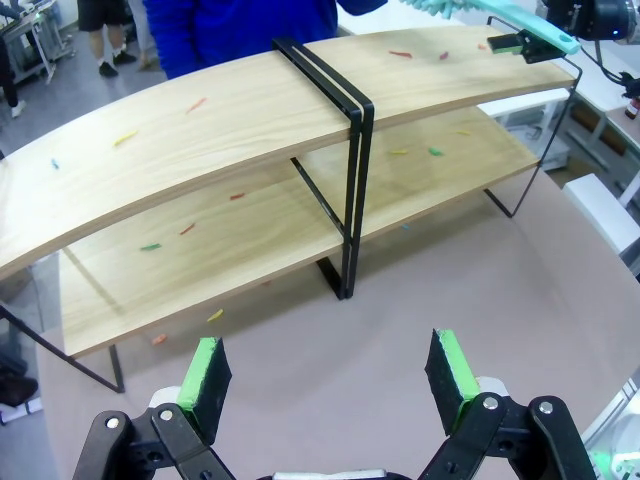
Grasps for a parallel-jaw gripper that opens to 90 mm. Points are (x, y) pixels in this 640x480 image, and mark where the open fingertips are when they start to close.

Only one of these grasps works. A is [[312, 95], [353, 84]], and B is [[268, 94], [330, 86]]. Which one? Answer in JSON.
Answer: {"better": "A", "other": "finger_hits_object"}

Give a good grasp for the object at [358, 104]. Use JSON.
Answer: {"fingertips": [[286, 77], [343, 69]]}

